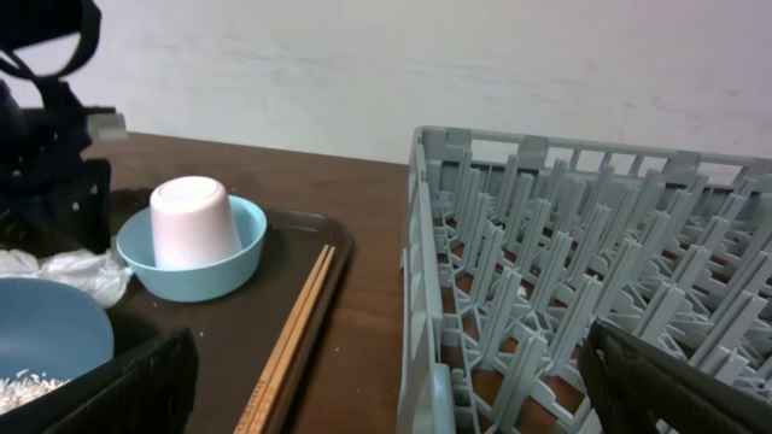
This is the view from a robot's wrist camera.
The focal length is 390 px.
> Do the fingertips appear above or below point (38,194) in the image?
The fingertips appear below point (38,194) in the image.
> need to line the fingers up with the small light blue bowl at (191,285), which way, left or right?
Pretty sure it's left.
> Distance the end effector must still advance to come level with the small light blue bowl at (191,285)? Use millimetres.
About 184 mm, forward only.
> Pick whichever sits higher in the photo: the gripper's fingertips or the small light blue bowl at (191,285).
In the photo, the small light blue bowl at (191,285) appears higher than the gripper's fingertips.
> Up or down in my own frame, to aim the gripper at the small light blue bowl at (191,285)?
It's down in the gripper's frame.
